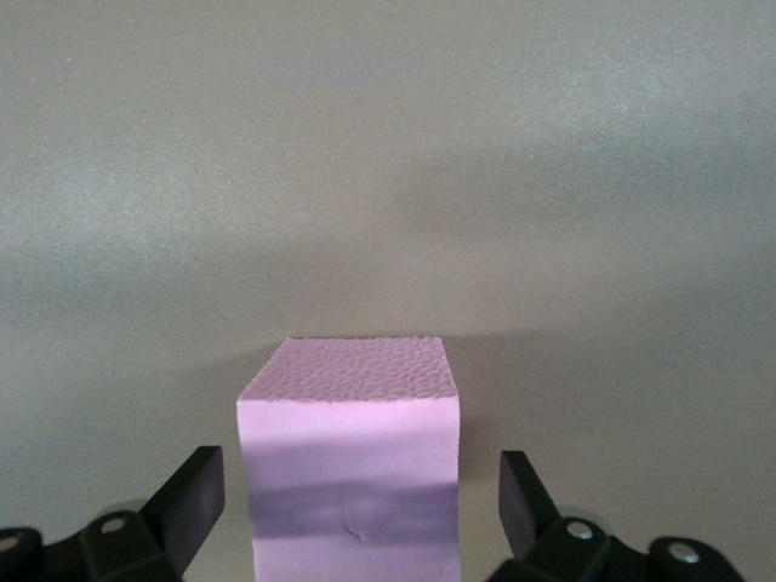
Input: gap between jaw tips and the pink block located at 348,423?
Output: 5.1 centimeters.
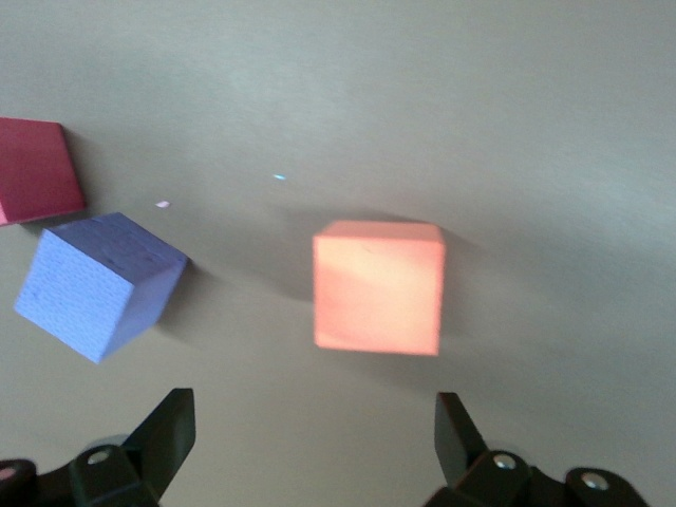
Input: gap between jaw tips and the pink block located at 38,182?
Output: 22.3 centimeters.
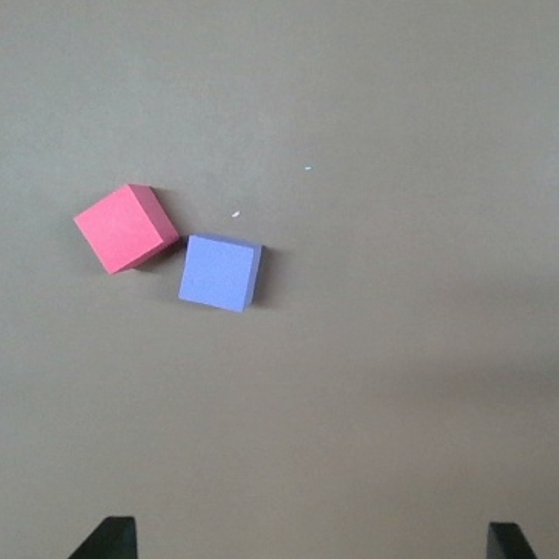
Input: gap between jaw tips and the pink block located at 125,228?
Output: 44.3 centimeters.
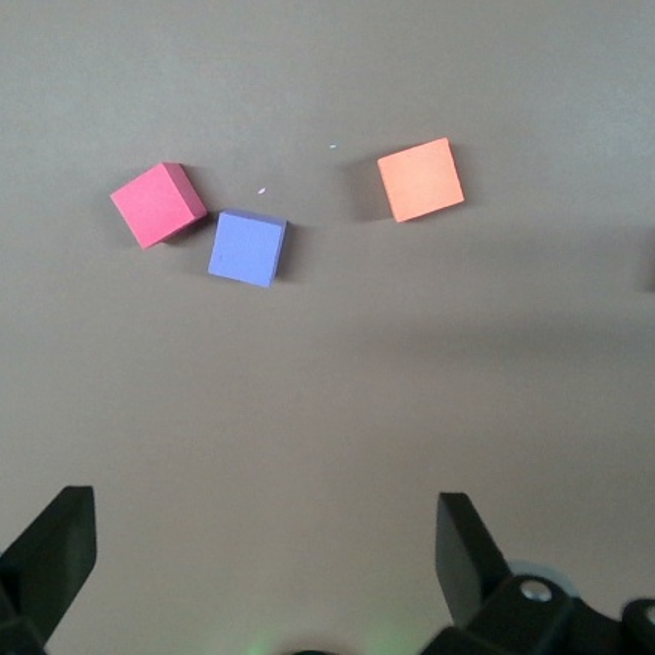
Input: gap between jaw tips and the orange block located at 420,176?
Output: 41.2 centimeters.
